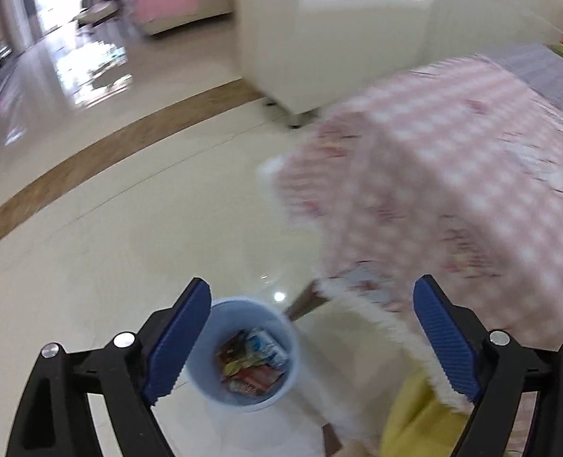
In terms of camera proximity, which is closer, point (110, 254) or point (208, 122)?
point (110, 254)

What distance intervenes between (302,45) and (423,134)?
0.933 m

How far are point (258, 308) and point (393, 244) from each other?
41.0 cm

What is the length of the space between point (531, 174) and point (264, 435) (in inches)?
30.85

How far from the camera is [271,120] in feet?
4.159

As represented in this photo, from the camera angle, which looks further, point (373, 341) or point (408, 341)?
point (373, 341)

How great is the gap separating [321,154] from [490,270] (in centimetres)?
17.3

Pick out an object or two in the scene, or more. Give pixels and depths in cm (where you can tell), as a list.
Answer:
- white cabinet (357, 28): 94.0 cm
- yellow cushion (405, 430)
- table (475, 193): 15.5 cm
- light blue bin (235, 401)

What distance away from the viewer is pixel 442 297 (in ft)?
0.286

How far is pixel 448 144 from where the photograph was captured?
179mm

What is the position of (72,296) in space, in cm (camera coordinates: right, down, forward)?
(-72.6, 25.1, 80.0)

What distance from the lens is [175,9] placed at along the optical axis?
176.6cm

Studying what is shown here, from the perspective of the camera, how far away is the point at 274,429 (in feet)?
2.073

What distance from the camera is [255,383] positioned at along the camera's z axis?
25.47 inches

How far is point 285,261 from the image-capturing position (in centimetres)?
89.6

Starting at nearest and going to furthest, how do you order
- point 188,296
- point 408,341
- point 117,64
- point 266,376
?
point 188,296, point 408,341, point 266,376, point 117,64

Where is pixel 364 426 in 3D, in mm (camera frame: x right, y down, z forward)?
(202, 539, 626)

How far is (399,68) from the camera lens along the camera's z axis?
1.265 meters
